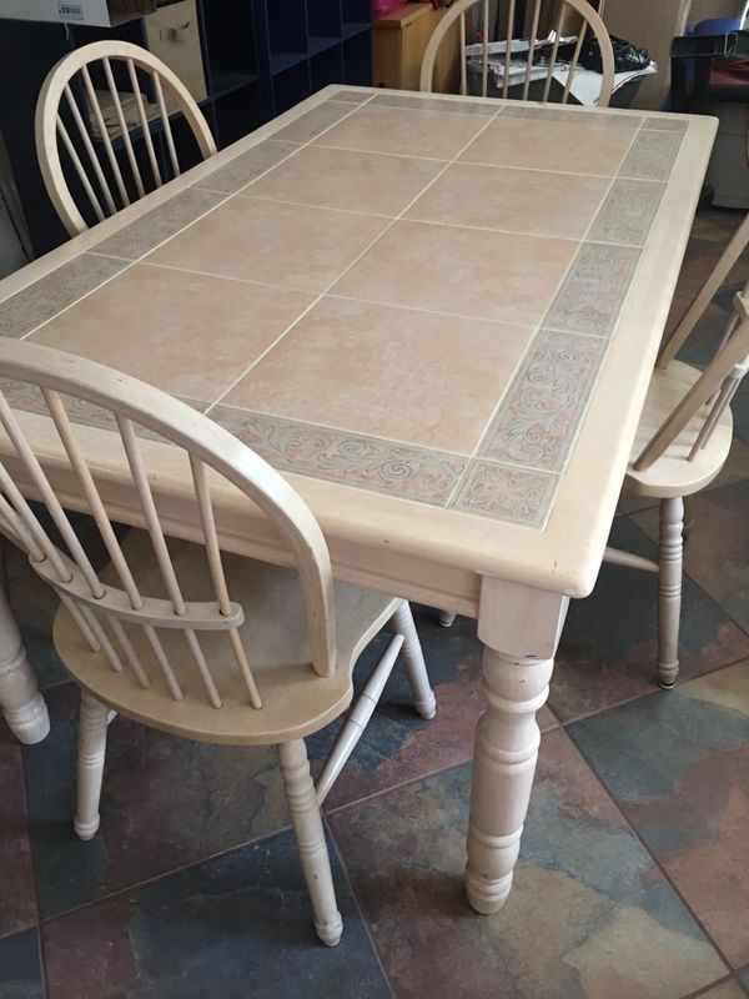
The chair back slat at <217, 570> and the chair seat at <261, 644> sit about 0.28 m from each other.
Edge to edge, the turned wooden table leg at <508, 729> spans 0.08 m.
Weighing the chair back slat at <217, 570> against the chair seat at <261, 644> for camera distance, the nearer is the chair back slat.
